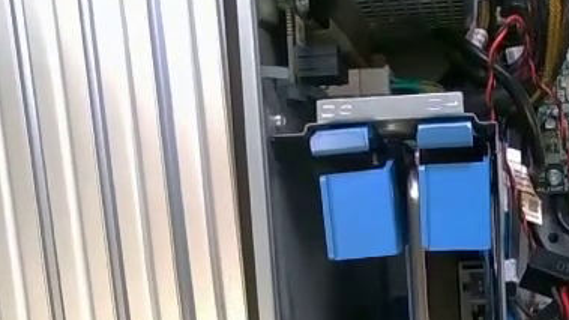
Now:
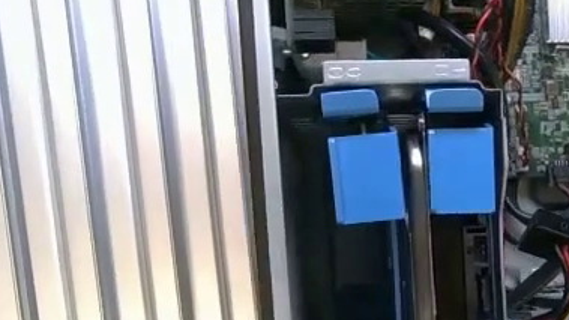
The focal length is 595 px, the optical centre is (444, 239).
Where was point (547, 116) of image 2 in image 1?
out of view
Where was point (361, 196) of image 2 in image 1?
[353, 232]
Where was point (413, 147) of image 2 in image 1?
[413, 181]
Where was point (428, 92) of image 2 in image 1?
[420, 127]
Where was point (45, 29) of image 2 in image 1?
[132, 59]
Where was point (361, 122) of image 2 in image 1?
[354, 158]
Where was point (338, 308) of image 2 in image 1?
out of view
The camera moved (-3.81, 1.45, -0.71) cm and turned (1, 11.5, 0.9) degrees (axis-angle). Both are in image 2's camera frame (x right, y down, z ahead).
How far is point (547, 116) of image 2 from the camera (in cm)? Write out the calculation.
Same point in image 1: out of view, so can't triangulate
Estimated depth ≈ 32.6 cm
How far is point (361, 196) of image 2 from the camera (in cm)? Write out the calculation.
Same point in image 1: (353, 232)
Lens distortion: small
Corrected for the turn = (353, 232) rotated by (-1, -11.5, -0.9) degrees = (225, 245)
Shift in x = 225 − 361 = -136 px
Pixels from centre = 225 − 444 = -219 px
Depth = (focal length × move right − pixels from centre × move ahead) / shift = (595 × (-3.81) − (-219) × (-0.71)) / (-136) = (-2266.95 − 155.49) / (-136) = -2422.44 / (-136) = 17.8 cm
